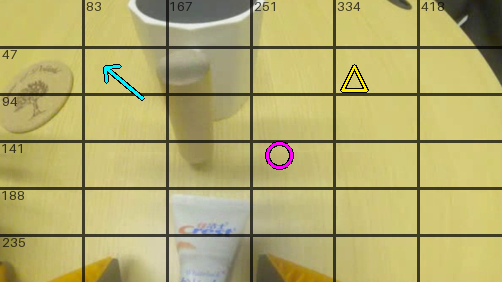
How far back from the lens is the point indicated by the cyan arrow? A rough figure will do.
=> Around 22 cm.
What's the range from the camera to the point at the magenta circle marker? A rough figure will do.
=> Around 19 cm.
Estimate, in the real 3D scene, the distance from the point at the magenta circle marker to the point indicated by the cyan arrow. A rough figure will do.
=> Around 18 cm.
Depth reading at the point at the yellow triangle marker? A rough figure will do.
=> Around 24 cm.
